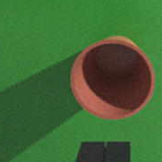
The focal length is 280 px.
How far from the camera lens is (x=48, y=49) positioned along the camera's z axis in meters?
0.316

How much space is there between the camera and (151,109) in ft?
1.049

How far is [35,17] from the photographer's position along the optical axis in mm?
306

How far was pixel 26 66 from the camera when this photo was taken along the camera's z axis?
1.072 ft

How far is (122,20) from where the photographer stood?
29.2cm

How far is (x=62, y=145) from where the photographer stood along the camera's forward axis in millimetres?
353
